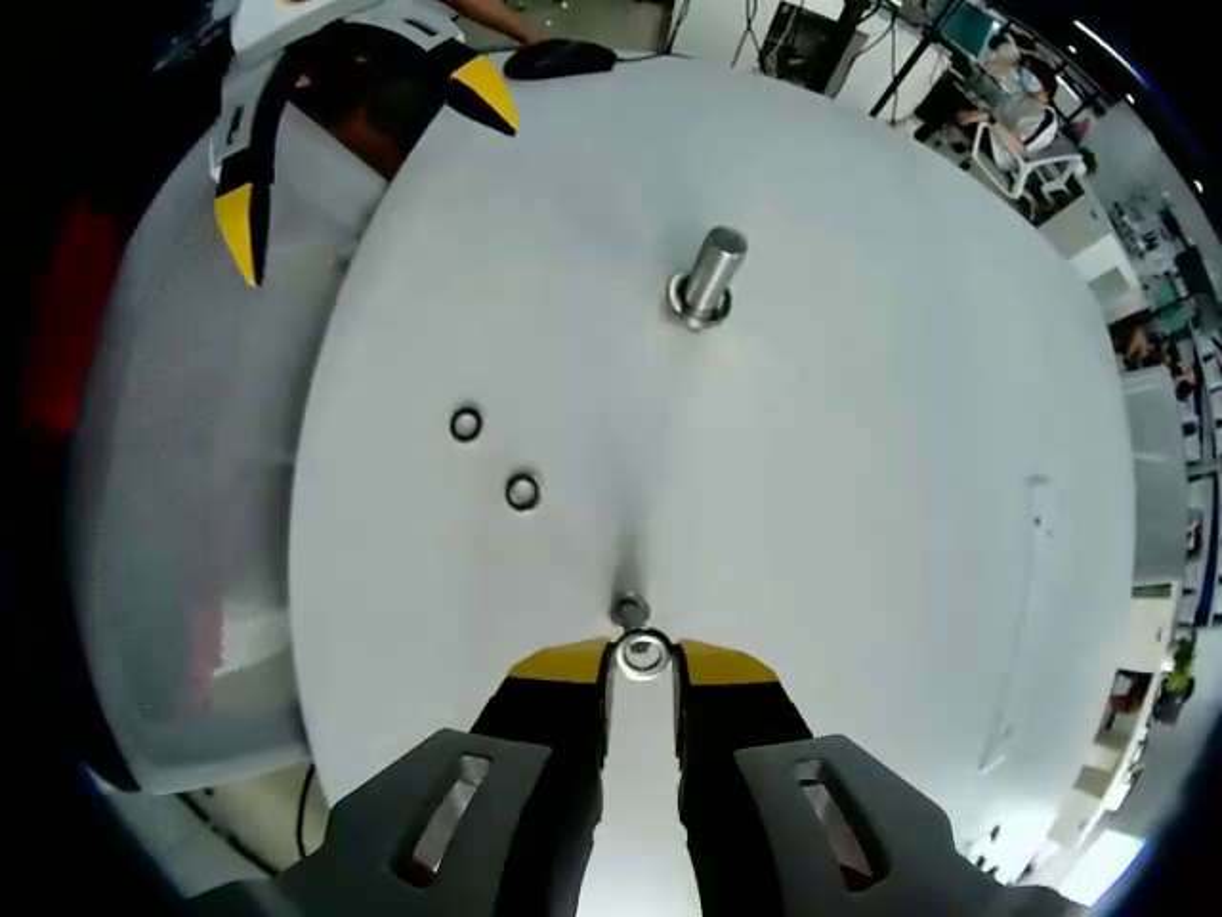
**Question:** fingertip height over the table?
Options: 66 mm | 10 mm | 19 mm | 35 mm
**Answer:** 66 mm

